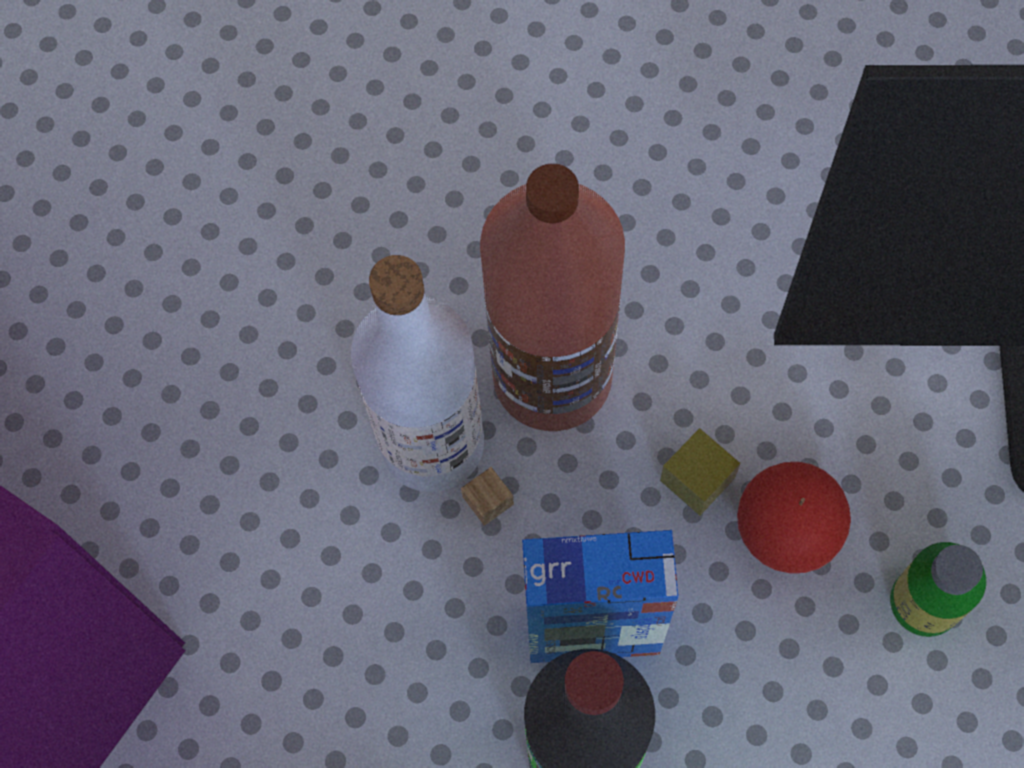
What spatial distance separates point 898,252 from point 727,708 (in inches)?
13.87

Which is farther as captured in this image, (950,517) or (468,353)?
(950,517)

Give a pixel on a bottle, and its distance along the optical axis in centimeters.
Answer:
[418, 380], 102.2 centimeters

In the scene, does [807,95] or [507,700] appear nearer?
[507,700]

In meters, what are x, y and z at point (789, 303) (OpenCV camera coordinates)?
(0.175, -0.051, 1.068)

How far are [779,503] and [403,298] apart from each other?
33.4 centimetres

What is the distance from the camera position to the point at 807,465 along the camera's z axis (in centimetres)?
115.7

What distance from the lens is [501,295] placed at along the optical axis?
101.9 centimetres

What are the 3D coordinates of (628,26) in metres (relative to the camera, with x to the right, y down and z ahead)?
(0.092, -0.283, 1.340)

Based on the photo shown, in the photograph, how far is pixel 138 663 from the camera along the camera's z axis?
3.628 feet

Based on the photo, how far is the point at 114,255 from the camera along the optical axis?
1284mm

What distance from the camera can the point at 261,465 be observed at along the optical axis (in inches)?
48.25

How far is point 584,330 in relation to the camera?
3.449ft

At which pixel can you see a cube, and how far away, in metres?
[487, 496], 1.186 metres

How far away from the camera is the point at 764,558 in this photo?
1151mm

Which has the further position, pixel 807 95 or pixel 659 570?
pixel 807 95

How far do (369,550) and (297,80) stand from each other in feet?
1.263

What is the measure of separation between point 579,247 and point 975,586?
354 millimetres

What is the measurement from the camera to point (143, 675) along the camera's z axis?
1.129 meters
